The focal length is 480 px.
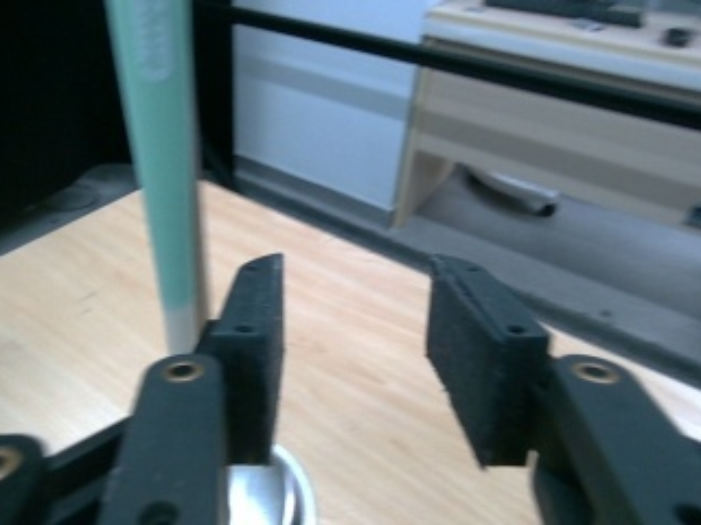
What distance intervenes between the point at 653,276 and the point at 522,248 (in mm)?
452

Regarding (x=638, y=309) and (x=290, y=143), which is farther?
(x=290, y=143)

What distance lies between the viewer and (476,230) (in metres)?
1.874

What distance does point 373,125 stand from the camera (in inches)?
64.76

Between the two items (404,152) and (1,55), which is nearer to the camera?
(1,55)

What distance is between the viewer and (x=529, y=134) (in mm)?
1446

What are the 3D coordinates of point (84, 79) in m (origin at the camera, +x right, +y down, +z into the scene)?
(-0.869, -0.598, 1.488)

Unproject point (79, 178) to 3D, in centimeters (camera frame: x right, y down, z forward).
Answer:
(-97.4, -30.3, 164.2)

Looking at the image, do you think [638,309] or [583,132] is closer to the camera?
[583,132]

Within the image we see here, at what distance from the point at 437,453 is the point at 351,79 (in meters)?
1.412

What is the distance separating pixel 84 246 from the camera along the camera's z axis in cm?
60.2

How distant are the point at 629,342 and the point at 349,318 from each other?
1.282 meters

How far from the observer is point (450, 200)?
6.728ft

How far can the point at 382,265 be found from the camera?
63.5 centimetres

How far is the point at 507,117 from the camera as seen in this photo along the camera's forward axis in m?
1.449

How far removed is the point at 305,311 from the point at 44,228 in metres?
1.382

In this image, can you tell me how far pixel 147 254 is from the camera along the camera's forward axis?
1.977 feet
